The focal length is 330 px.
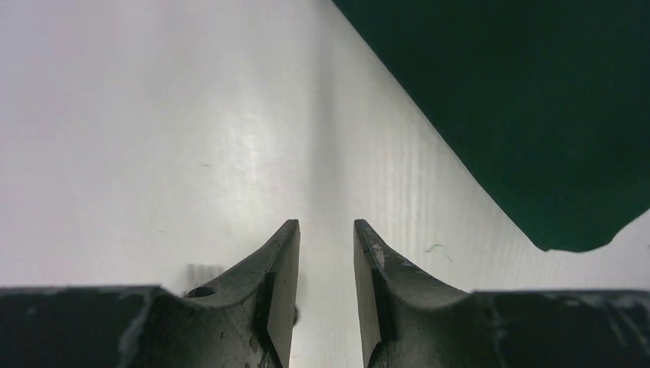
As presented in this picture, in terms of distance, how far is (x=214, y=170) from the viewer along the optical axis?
0.178 meters

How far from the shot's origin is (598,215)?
6.14 inches

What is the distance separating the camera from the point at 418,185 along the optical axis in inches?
7.17

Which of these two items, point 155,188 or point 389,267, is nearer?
point 389,267

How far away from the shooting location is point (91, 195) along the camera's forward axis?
0.598 feet

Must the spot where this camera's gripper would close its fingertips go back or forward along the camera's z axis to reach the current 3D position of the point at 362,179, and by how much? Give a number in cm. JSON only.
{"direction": "forward", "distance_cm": 3.1}

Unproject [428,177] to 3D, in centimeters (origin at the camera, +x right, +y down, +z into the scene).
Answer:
(5.4, -0.4, 18.0)

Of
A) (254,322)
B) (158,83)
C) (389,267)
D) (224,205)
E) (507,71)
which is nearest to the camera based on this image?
(254,322)

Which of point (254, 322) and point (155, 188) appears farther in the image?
point (155, 188)

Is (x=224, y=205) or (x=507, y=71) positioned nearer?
(x=507, y=71)

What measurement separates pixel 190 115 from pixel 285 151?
0.051m

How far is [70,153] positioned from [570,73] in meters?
0.246

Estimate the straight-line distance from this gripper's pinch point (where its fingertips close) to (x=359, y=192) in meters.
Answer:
0.041

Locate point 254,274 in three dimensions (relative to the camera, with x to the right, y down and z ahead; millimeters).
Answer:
(-19, 23, 85)

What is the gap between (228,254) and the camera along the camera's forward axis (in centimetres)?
19.5

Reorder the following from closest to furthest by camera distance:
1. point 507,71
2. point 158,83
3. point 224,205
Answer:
1. point 507,71
2. point 158,83
3. point 224,205

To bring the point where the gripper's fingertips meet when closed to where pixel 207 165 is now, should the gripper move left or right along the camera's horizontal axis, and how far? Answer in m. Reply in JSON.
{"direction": "left", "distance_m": 0.064}

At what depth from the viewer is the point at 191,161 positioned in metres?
0.176

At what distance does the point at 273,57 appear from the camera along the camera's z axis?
6.29 inches

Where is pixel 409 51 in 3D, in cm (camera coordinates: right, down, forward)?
(3.4, -5.7, 14.2)

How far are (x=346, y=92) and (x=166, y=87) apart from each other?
90 mm

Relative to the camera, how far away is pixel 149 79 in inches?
6.40

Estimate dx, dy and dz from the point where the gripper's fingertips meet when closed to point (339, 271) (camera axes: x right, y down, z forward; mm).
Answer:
(8, 33, 50)

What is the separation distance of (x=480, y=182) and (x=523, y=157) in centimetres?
2.6

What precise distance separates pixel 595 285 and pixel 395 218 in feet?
0.450

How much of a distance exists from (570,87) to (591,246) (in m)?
0.080

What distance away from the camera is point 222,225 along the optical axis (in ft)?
0.620
